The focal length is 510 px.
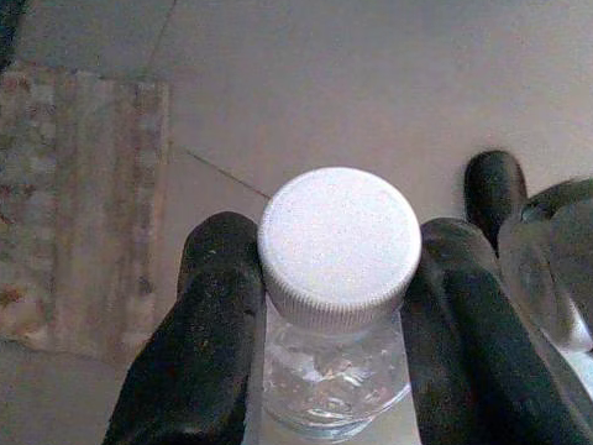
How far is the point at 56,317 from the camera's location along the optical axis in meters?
0.787

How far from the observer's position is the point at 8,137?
0.750 m

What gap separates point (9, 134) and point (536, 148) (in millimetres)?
737

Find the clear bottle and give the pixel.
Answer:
(336, 359)

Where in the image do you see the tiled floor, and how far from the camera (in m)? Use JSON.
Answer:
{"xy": [392, 74], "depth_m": 0.632}

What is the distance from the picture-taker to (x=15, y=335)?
0.803 metres

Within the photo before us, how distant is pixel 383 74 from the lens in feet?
2.081

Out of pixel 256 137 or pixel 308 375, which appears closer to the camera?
pixel 308 375

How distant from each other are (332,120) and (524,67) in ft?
0.784

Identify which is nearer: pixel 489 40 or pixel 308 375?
pixel 308 375

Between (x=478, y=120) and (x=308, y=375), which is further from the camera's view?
(x=478, y=120)

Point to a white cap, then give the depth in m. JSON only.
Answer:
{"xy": [340, 247], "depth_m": 0.085}

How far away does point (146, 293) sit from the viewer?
75.1cm

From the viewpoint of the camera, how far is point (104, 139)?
72.0cm

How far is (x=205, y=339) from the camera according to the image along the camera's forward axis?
0.063 m

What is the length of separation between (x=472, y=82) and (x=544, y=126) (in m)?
0.102

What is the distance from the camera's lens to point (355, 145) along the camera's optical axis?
65.8 cm

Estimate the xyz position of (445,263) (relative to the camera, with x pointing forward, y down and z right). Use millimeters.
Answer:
(80, 7, 24)

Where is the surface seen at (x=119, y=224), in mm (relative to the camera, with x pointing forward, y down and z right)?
(739, 3, -260)

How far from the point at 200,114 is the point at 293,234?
64.0cm
